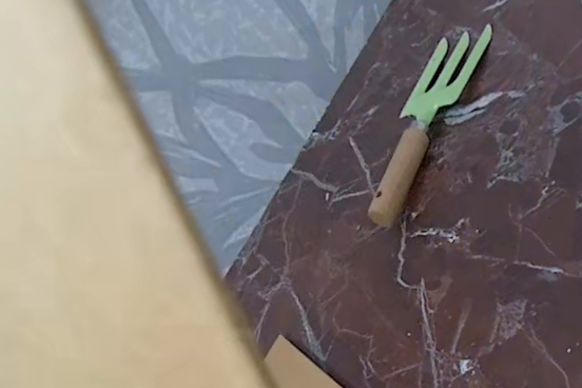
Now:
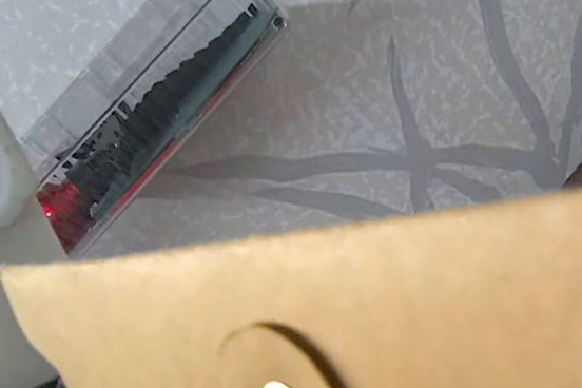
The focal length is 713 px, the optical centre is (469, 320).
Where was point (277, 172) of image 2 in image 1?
hidden
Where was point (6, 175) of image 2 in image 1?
moved
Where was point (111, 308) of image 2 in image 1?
moved
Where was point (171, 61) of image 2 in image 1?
out of view
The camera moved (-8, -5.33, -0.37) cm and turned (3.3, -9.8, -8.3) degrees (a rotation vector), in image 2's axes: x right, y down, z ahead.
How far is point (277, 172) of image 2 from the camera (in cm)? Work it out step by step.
Match in image 1: hidden, so can't triangulate
Depth ~ 71.1 cm
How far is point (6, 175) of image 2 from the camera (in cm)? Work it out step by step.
Match in image 1: it moved, so can't triangulate
Depth ~ 16.7 cm
